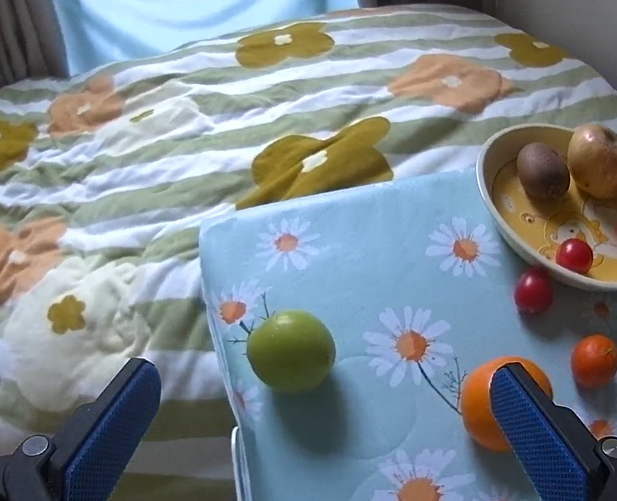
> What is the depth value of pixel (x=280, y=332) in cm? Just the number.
22.0
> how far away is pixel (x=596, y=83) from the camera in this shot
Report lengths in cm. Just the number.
70.5
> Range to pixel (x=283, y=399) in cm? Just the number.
24.3
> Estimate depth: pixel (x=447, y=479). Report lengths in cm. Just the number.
19.7
